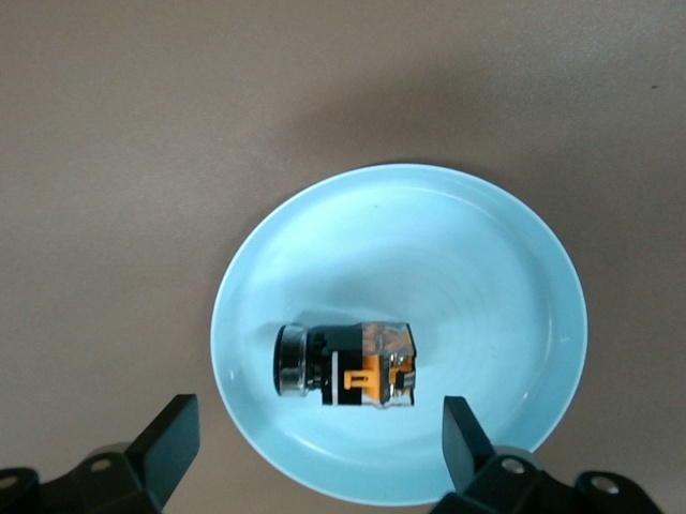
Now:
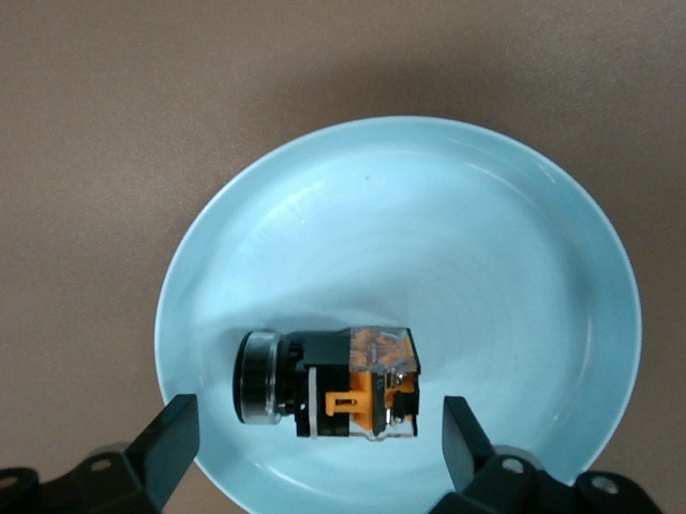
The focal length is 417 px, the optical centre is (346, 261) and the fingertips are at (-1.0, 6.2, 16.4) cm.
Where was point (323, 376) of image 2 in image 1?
[343, 359]
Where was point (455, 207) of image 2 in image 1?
[444, 229]
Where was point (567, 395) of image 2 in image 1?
[534, 378]
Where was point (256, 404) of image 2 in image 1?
[291, 380]
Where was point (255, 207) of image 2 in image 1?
[288, 229]
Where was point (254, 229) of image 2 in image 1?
[287, 246]
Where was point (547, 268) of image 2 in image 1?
[516, 278]
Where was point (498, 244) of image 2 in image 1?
[479, 258]
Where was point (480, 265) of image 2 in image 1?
[464, 274]
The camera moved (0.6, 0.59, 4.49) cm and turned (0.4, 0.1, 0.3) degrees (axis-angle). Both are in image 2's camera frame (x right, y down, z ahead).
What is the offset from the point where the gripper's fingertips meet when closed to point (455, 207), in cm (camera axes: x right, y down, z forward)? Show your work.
Same point in image 1: (444, 229)
Lens distortion: small
Without the rotation = (444, 229) rotated by (-0.4, -0.1, -0.3) degrees = (443, 231)
Disparity in y = 231 − 207 = 24 px
Pixels from centre = 231 − 261 = -30 px
Depth = (focal length × move down − pixels from centre × move ahead) / disparity = (417 × 0.59 − (-30) × 4.49) / 24 = (246.03 − (-134.7)) / 24 = 380.73 / 24 = 15.9 cm
Right of the camera = (x − centre x) × depth / focal length = (455 − 346) × 15.9 / 417 = 4.2 cm
Down from the camera = (y − centre y) × depth / focal length = (207 − 261) × 15.9 / 417 = -2.1 cm
Offset = (right, down, depth) − fingertips = (4.2, -2.1, 15.9) − (-1.0, 6.2, 16.4) = (5.2, -8.3, -0.5) cm
Between the fingers? no
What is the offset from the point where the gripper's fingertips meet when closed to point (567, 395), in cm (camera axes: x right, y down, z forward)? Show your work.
Same point in image 1: (534, 378)
Lens distortion: small
Without the rotation = (534, 378) rotated by (-0.4, -0.1, -0.3) degrees = (534, 380)
Disparity in x = 534 − 567 = -33 px
Pixels from centre = 534 − 346 = 188 px
Depth = (focal length × move right − pixels from centre × move ahead) / disparity = (417 × 0.6 − 188 × 4.49) / (-33) = (250.2 − 844.12) / (-33) = -593.92 / (-33) = 18.0 cm
Right of the camera ≈ 9.7 cm
Down from the camera ≈ 5.9 cm
Offset = (right, down, depth) − fingertips = (9.7, 5.9, 18.0) − (-1.0, 6.2, 16.4) = (10.7, -0.3, 1.6) cm
Between the fingers? no
